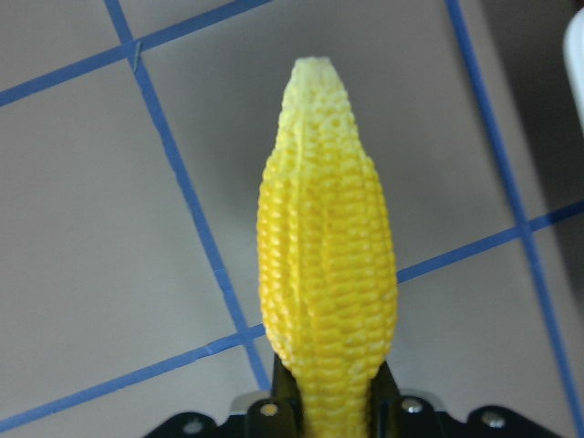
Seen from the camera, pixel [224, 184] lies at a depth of 33 cm.
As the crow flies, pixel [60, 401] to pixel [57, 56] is 27 cm.
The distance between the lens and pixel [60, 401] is 34 cm.
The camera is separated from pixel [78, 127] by 32 cm.
